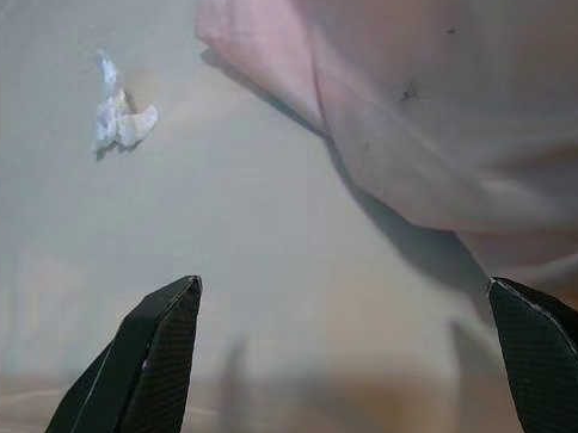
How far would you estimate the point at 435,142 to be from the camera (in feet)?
0.457

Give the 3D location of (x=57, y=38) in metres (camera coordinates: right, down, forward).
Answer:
(-0.205, -0.158, 0.440)

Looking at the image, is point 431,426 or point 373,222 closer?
point 431,426

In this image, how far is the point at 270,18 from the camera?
9.51 inches

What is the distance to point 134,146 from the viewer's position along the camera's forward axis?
0.299 m

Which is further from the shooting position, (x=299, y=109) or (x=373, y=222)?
(x=299, y=109)

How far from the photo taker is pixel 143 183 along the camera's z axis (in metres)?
0.277

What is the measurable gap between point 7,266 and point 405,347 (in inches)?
10.01

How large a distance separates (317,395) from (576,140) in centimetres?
12.5

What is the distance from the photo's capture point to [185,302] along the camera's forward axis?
0.098 m

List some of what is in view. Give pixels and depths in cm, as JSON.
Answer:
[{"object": "tissue", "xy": [117, 116], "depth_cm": 29.8}]

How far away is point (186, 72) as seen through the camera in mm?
312

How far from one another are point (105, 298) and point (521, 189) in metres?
0.207

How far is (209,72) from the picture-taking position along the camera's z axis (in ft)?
0.982

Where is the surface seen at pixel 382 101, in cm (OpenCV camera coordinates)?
(3.2, -3.9, 16.5)

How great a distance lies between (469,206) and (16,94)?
1.359 feet

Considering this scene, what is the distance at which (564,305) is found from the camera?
3.41 inches
